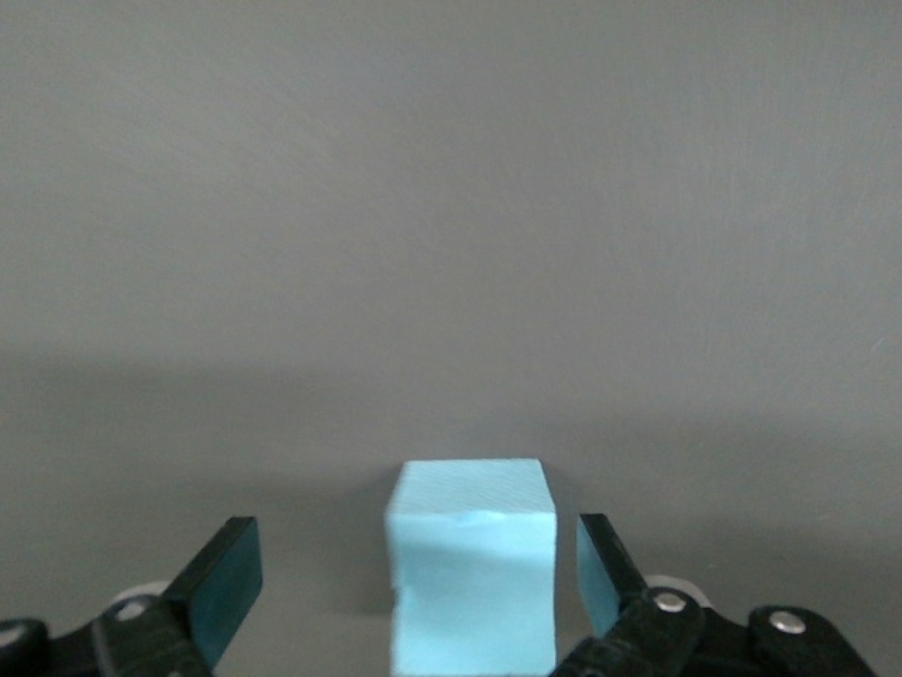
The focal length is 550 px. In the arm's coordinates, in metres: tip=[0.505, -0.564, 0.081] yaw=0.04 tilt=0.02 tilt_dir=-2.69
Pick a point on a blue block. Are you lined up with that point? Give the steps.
Blue block: pixel (465, 563)
Going straight down, the gripper lands at: (430, 497)
Error right in the picture ≈ 0.013 m
Error up in the picture ≈ -0.022 m
Picture right, in the arm's axes = (cos(yaw), sin(yaw)) = (cos(0.04), sin(0.04)) = (0.999, 0.040)
Picture up, in the arm's axes = (-sin(yaw), cos(yaw)) = (-0.040, 0.999)
Move = error right × picture right + error up × picture up = 0.013 × (0.999, 0.040) + (-0.022) × (-0.040, 0.999) = (0.014, -0.021) m
Target = tip + move = (0.505, -0.564) + (0.014, -0.021) = (0.519, -0.585) m
Length of the move = √(0.014² + (-0.021)²) = 0.025 m
Lined up (within 0.02 m)? 0.025 ≥ 0.02, so no
